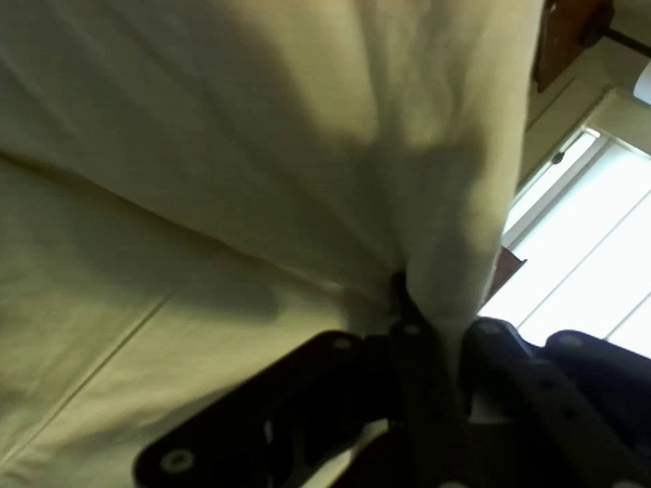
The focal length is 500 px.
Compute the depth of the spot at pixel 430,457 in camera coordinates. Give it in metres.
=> Approx. 0.075 m.
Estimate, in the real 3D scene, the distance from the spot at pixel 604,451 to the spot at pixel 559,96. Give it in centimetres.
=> Approx. 219.5 cm.
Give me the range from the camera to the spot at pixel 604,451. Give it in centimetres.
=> Approx. 7.6 cm.
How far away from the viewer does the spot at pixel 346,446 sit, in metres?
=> Approx. 0.119 m.
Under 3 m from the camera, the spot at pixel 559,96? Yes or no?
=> Yes.
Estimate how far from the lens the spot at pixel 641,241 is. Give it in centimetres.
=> Approx. 187.2 cm.
